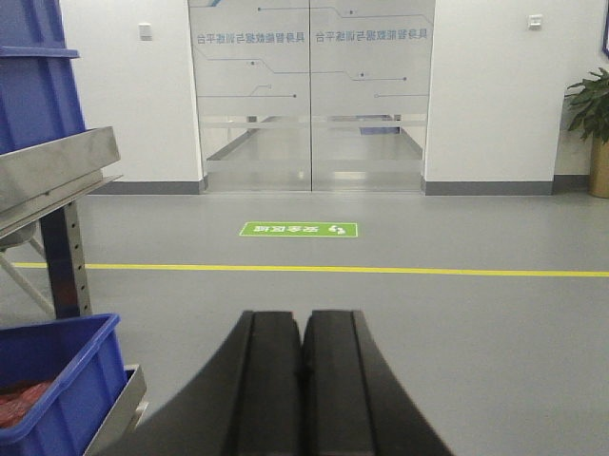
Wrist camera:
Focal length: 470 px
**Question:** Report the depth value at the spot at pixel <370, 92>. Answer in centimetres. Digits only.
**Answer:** 350.4

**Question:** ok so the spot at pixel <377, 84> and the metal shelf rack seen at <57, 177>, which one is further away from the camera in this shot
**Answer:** spot at pixel <377, 84>

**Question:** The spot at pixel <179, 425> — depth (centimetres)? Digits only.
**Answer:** 7.7

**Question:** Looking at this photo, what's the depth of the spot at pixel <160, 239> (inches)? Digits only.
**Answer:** 110.7

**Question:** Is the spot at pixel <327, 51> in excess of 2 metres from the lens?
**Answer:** Yes.

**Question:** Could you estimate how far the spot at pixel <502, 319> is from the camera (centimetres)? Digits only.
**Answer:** 187.4

